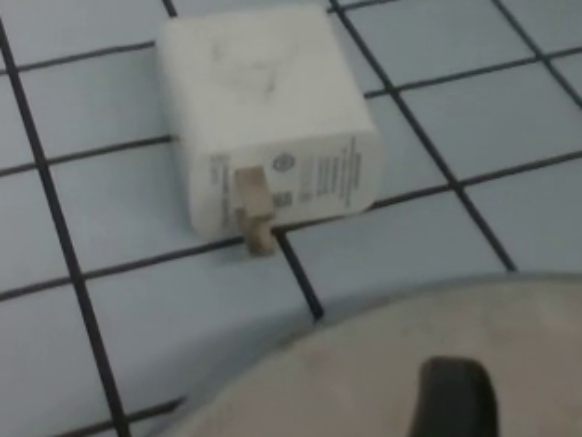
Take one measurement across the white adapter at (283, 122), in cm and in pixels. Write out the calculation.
Real size ≈ 4.6 cm
Edges: (178, 145), (367, 105)
Size in the image = sqrt((367 - 178)^2 + (145 - 105)^2) = 193 px
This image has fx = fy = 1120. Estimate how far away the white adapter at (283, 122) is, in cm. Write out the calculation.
Distance from the camera = focal length * real size / size in the image = 1120 * 4.6 / 193 = 26.7 cm
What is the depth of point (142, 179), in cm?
28.4
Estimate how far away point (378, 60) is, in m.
0.33
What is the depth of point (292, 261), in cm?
26.5
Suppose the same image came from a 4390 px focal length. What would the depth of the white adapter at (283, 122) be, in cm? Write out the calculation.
Distance from the camera = focal length * real size / size in the image = 4390 * 4.6 / 193 = 104.6 cm
